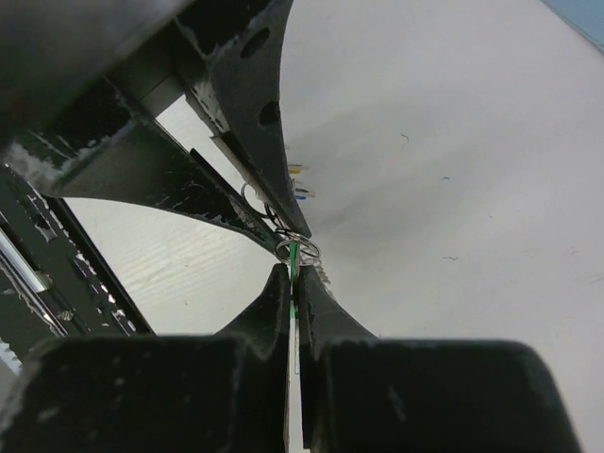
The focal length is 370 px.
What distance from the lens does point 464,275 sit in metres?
0.388

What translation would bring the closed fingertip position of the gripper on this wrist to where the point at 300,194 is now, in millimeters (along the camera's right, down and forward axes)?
(1, -48, 198)

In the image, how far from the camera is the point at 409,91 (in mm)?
331

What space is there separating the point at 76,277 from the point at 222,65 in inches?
13.88

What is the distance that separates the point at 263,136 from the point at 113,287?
31.5 cm

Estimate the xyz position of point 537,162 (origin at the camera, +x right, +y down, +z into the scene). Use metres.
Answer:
(0.234, -0.064, 0.362)

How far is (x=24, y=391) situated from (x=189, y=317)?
1.177 ft

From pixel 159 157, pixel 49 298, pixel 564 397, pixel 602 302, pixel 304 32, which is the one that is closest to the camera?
pixel 159 157

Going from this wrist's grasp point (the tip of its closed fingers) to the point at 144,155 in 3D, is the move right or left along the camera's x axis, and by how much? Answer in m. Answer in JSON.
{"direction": "left", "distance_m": 0.031}

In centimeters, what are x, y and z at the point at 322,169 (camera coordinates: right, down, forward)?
(1.9, -5.4, 34.3)

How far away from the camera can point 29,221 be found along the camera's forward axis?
32.8 cm

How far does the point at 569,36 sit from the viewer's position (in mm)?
333

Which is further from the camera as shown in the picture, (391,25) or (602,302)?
(602,302)

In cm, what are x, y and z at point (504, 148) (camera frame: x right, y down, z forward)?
(19.7, -7.7, 35.5)

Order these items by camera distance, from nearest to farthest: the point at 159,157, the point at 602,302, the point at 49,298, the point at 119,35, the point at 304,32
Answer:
the point at 119,35, the point at 159,157, the point at 304,32, the point at 49,298, the point at 602,302

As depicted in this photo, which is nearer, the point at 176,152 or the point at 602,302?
the point at 176,152

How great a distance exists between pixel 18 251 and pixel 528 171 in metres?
0.491

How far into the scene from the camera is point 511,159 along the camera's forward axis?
14.11 inches

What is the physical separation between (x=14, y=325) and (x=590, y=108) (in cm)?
59.2

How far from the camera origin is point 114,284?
0.353 m

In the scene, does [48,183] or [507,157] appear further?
[507,157]

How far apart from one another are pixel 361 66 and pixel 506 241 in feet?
0.759

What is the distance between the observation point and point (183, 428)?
0.096 ft

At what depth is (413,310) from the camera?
1.289 ft

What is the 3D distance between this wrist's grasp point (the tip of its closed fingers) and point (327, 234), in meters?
0.213

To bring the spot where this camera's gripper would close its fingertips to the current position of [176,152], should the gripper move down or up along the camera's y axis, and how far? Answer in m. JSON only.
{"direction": "up", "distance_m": 0.034}

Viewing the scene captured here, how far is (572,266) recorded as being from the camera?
0.399 meters
